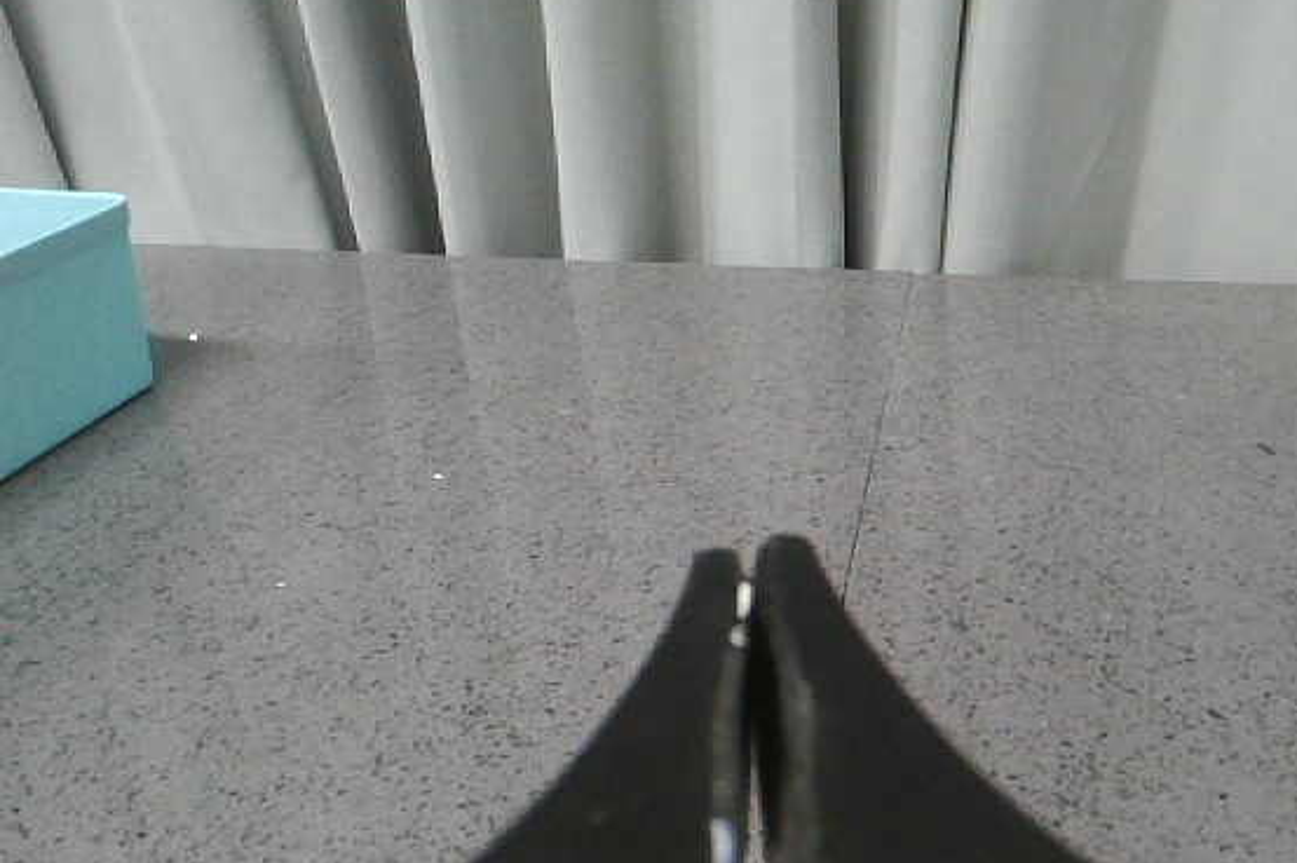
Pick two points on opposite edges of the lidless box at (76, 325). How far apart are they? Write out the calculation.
Real size: about 11.6 cm
Endpoints: (76, 193), (76, 430)
Size in the image = 430 - 193 = 237 px
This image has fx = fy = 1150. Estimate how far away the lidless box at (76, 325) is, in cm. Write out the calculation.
Depth = focal length * real size / size in the image = 1150 * 11.6 / 237 = 56.3 cm
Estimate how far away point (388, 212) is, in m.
0.795
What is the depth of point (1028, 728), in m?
0.357
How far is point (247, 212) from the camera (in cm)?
80.1
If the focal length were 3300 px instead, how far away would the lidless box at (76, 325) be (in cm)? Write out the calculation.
Depth = focal length * real size / size in the image = 3300 * 11.6 / 237 = 161.5 cm
